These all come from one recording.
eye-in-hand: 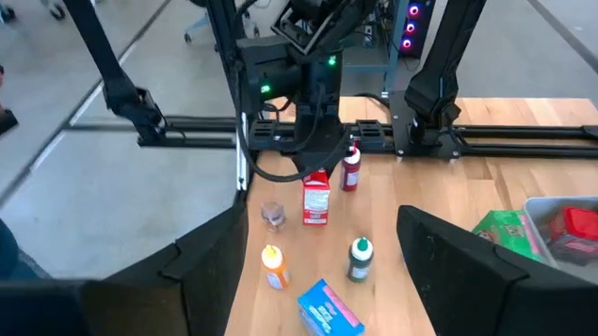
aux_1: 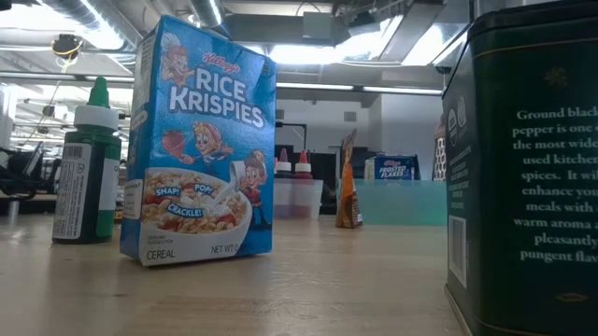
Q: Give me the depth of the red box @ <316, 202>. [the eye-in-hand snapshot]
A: 47 centimetres.
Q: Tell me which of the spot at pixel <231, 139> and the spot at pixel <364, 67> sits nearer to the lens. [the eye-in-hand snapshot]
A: The spot at pixel <231, 139>.
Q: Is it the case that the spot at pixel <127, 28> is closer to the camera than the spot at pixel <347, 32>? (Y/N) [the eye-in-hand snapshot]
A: N.
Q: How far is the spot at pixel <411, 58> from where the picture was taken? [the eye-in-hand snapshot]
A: 230 centimetres.
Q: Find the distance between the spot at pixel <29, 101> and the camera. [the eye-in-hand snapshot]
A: 234 centimetres.
